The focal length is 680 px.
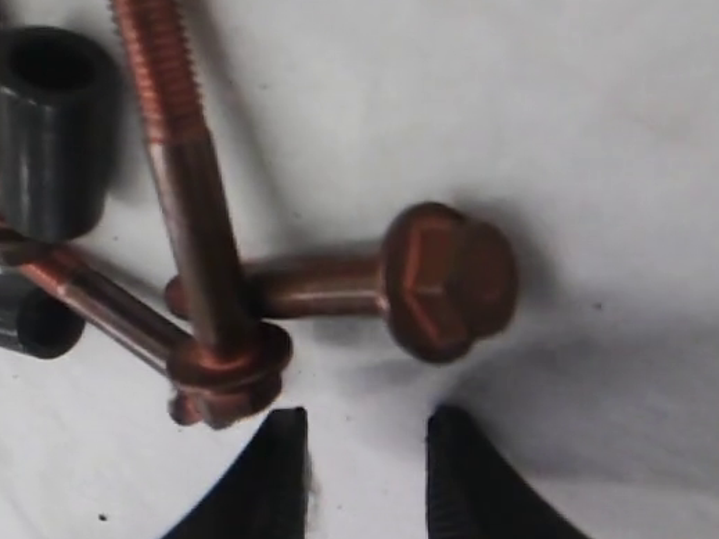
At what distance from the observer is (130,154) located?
0.120 m

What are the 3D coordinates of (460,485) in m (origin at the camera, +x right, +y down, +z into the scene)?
(0.014, 0.029, 0.092)

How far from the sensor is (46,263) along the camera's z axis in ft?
0.488

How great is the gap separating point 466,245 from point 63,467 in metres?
0.221

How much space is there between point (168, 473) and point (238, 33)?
0.145 meters

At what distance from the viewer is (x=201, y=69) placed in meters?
0.099

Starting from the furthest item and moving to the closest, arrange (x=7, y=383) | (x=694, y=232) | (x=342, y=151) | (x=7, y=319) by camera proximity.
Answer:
1. (x=7, y=383)
2. (x=7, y=319)
3. (x=342, y=151)
4. (x=694, y=232)

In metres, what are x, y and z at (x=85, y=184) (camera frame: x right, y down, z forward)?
(-0.048, -0.015, 0.118)

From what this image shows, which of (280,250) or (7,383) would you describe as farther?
(7,383)

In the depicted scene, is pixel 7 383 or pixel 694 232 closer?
pixel 694 232

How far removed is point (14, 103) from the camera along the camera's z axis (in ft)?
0.337

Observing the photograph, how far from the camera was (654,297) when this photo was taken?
0.080 m

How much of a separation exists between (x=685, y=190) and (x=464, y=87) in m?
0.026

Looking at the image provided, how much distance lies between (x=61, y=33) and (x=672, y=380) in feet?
0.334

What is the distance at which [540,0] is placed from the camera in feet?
0.221

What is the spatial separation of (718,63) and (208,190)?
0.223 feet

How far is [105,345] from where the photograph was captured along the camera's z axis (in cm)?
17.1

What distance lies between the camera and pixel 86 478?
0.243 meters

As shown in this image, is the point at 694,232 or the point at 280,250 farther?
the point at 280,250

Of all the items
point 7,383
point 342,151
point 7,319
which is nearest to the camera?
point 342,151

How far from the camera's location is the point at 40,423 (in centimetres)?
23.6

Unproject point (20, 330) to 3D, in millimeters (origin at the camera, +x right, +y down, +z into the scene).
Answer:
(-78, 14, 157)
